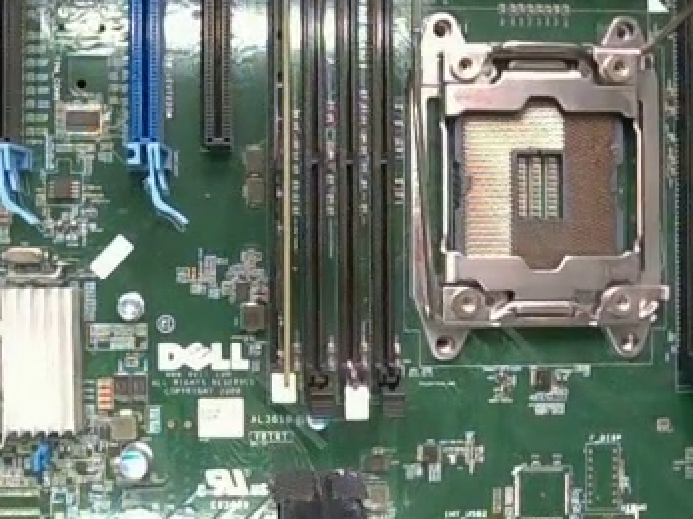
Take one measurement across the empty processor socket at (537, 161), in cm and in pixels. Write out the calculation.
Physical span ≈ 8.5 cm
Opposite edges: (535, 42), (541, 328)
Span in the image = √((541 - 535)² + (328 - 42)²) = 286 px
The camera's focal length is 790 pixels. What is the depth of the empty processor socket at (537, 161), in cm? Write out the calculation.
Depth = focal length × physical span / span in the image = 790 × 8.5 / 286 = 23.5 cm
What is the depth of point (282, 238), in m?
0.232
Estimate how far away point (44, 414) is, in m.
0.221
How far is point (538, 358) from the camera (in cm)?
23.7
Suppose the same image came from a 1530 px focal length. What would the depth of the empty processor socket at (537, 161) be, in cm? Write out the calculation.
Depth = focal length × physical span / span in the image = 1530 × 8.5 / 286 = 45.5 cm
